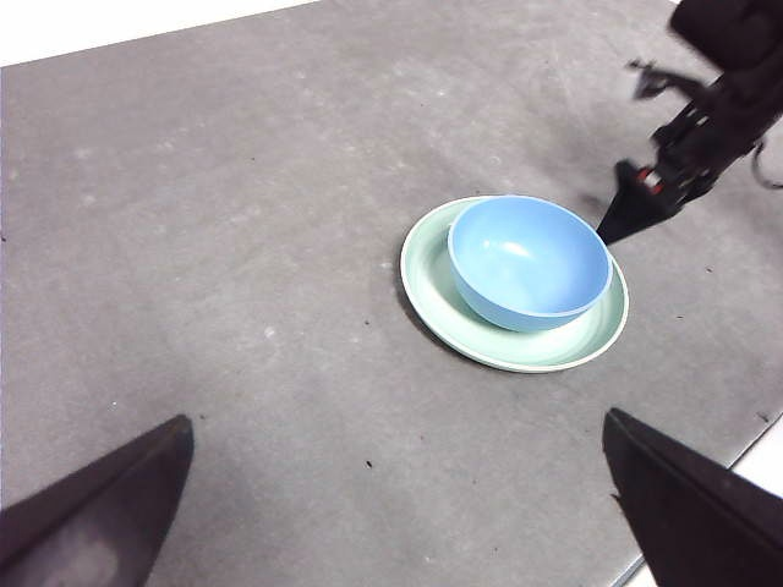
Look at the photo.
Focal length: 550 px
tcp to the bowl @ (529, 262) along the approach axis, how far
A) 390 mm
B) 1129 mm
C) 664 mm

A) 390 mm

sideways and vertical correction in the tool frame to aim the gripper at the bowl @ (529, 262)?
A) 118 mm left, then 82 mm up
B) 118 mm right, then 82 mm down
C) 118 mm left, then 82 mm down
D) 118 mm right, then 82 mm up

B) 118 mm right, then 82 mm down

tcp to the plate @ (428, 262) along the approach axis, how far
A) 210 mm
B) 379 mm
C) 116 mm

B) 379 mm

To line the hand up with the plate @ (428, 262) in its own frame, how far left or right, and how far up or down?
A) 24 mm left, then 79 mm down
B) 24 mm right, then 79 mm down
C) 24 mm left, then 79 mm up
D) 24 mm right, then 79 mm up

B) 24 mm right, then 79 mm down

